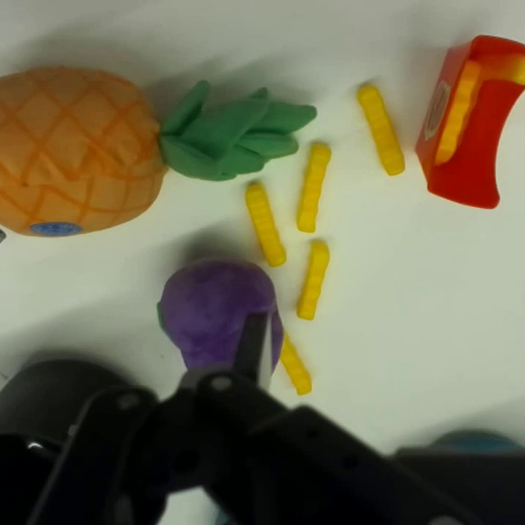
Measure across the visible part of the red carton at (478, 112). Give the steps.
Actual size ≈ 7.5 cm
Endpoints: (446, 198), (506, 39)
Size in pixels = √((506 − 446)² + (198 − 39)²) = 170 px
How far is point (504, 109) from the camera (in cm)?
25.8
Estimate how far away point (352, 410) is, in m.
0.40
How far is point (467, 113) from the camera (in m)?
0.26
